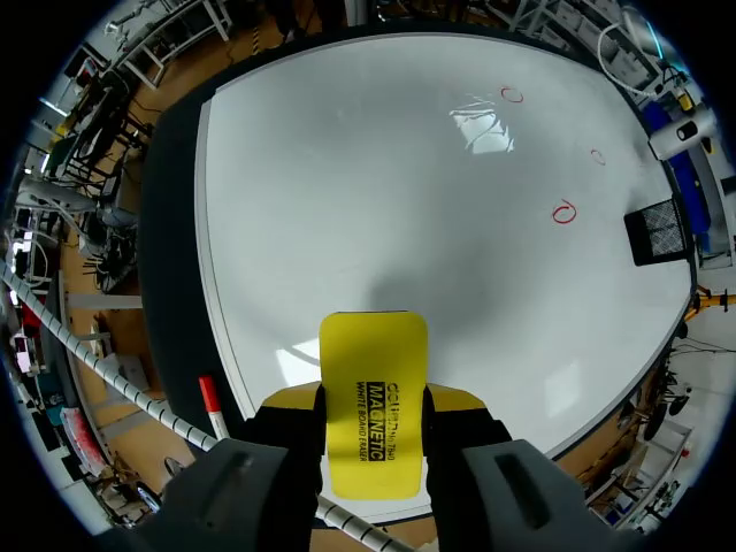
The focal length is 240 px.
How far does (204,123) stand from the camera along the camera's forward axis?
8.07 inches

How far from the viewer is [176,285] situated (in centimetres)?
19.4

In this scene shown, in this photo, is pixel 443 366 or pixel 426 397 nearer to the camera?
pixel 426 397

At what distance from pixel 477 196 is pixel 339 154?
0.416 ft

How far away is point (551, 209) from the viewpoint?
0.607 feet

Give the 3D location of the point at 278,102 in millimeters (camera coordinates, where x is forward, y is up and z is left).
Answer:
(202, 200, 107)

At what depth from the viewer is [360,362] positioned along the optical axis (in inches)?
3.79

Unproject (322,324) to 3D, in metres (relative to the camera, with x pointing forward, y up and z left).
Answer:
(0.100, -0.018, 0.022)

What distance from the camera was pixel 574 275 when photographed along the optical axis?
18.0 centimetres

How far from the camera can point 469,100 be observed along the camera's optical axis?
19.5 cm

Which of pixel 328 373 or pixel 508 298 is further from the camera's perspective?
pixel 508 298

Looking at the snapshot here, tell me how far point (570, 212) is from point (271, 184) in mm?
300

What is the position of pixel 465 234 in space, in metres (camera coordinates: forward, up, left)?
(0.186, 0.039, -0.074)

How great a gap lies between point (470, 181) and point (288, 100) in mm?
213

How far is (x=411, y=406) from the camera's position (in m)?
0.093

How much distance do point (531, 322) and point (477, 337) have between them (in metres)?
0.056

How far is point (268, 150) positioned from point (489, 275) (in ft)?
0.769

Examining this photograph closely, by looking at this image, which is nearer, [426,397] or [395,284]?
[426,397]

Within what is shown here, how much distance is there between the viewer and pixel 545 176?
187 mm

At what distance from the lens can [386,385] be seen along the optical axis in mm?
94

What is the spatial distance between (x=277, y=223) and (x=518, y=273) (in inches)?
8.28
